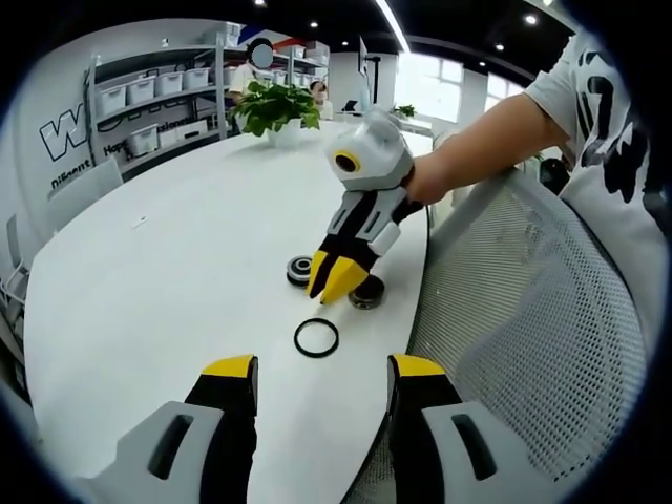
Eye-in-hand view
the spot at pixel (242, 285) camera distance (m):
0.27
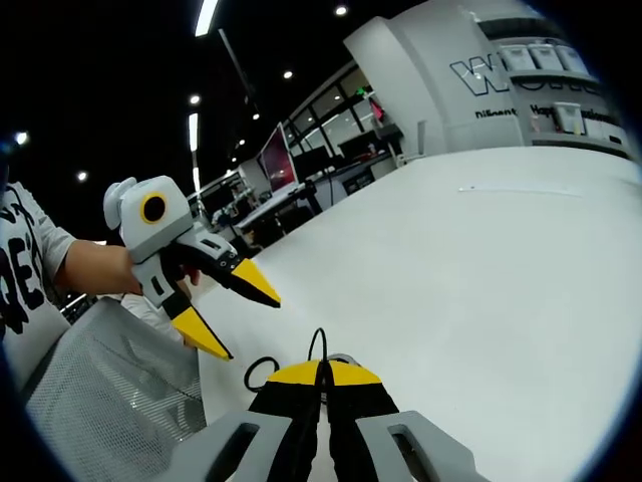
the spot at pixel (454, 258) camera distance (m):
0.21
